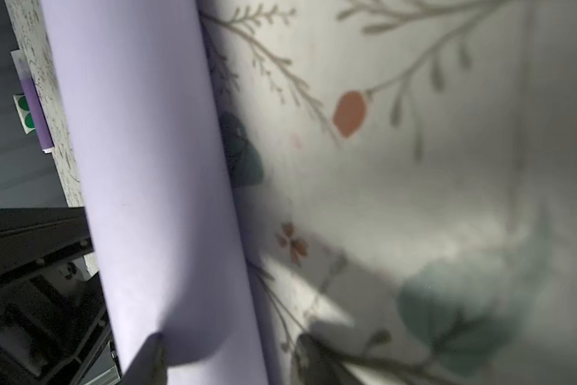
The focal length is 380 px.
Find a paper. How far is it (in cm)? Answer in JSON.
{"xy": [130, 100], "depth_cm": 8.0}
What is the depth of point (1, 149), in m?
0.604
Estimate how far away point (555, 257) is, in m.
0.042
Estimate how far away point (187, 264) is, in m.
0.086
